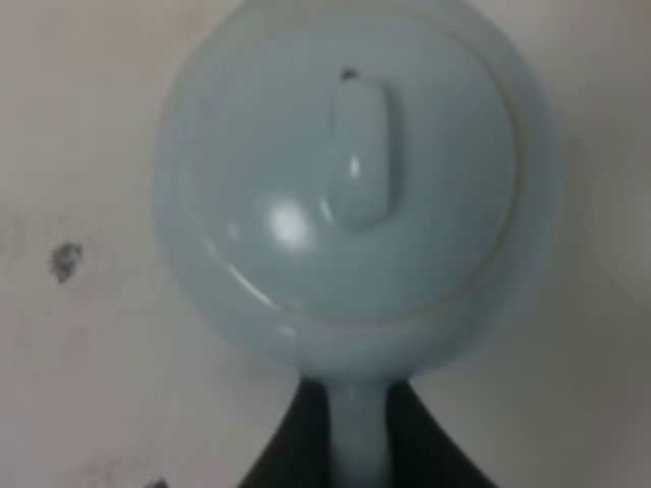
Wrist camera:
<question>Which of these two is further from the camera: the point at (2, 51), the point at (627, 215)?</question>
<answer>the point at (627, 215)</answer>
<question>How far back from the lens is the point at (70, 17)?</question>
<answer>18.4 cm</answer>
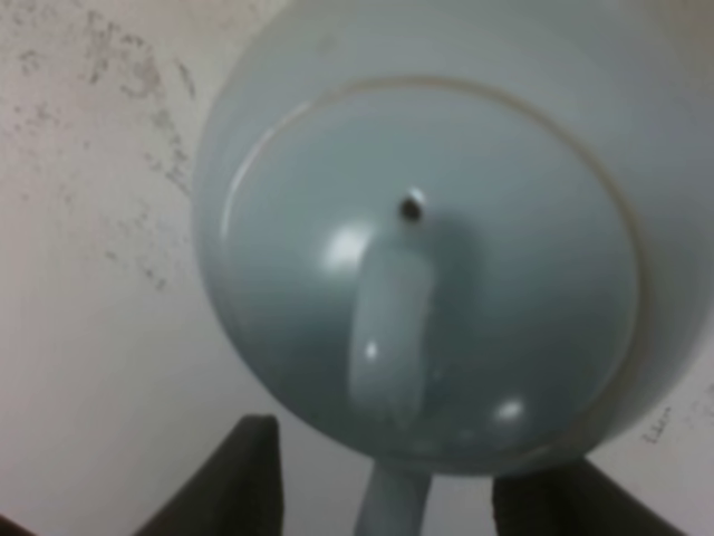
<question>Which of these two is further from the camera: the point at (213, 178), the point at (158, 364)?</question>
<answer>the point at (158, 364)</answer>
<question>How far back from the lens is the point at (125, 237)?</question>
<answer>18.1 cm</answer>
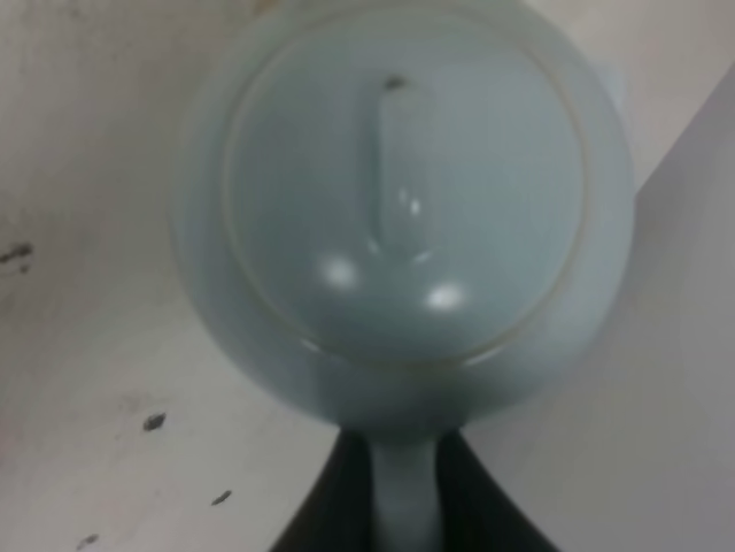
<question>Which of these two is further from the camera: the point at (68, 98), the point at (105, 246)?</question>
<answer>the point at (105, 246)</answer>
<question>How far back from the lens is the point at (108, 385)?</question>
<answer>25.7 cm</answer>
